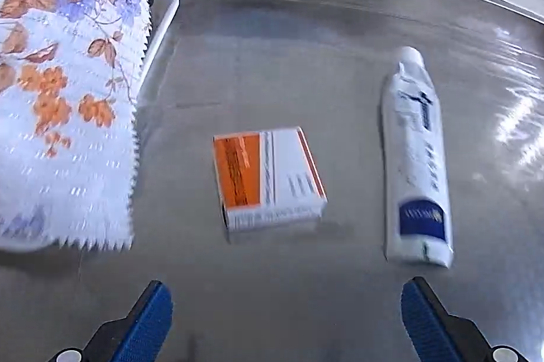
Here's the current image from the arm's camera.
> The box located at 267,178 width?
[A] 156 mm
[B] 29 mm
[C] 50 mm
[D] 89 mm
C
